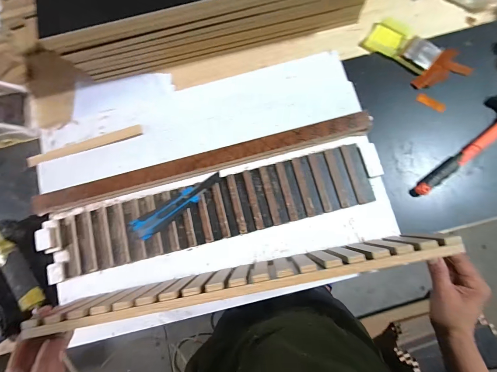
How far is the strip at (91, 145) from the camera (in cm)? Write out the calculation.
Opposite edges: (27, 162), (142, 129)
True size ≈ 24.1 cm
Size in pixels = √((142 − 27)² + (162 − 129)²) = 120 px
Focal length ≈ 260 px
Depth = focal length × true size / size in pixels = 260 × 24.1 / 120 = 52.2 cm
